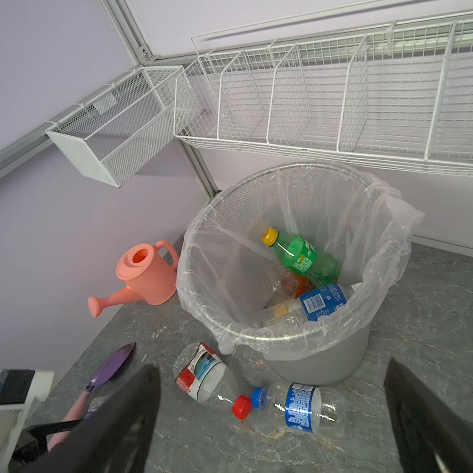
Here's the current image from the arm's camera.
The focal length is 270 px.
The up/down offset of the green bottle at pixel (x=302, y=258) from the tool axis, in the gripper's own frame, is 17 cm down.
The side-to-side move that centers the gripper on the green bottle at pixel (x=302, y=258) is 6 cm right.
